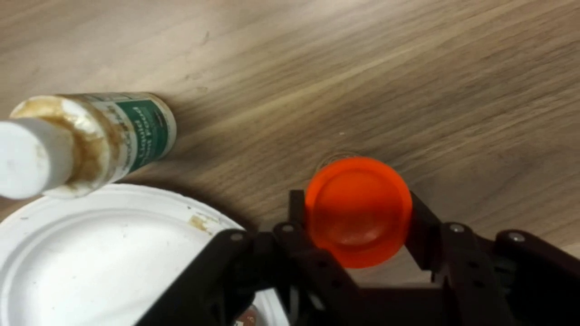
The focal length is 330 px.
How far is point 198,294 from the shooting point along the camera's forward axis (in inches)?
3.53

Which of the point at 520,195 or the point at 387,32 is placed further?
the point at 520,195

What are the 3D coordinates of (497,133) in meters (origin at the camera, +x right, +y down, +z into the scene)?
(0.122, -0.019, 0.197)

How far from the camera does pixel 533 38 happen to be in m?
0.183

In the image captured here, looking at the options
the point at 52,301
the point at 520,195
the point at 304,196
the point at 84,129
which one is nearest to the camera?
the point at 84,129

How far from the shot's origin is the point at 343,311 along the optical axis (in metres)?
0.076

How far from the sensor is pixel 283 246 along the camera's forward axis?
0.113 meters

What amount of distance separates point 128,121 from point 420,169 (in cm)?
16.3

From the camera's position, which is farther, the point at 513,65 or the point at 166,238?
the point at 166,238

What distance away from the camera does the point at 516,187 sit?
20.5 centimetres

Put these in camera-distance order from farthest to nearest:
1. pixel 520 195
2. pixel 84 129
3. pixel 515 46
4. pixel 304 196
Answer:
pixel 520 195
pixel 515 46
pixel 304 196
pixel 84 129

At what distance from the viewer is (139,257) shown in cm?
22.4

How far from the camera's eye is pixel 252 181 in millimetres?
210

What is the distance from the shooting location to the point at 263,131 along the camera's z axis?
20.2 cm

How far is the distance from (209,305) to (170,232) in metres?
0.141

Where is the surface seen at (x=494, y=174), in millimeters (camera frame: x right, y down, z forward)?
(124, 6, 204)

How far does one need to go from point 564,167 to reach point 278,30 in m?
0.189

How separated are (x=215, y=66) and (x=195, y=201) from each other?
0.079 metres

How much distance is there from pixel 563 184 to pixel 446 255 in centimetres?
15.7

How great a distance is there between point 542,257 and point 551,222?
0.440 ft

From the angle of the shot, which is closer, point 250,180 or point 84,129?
point 84,129

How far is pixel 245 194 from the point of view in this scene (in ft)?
0.697

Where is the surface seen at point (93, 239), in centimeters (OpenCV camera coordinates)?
(-13.1, 4.9, 22.0)
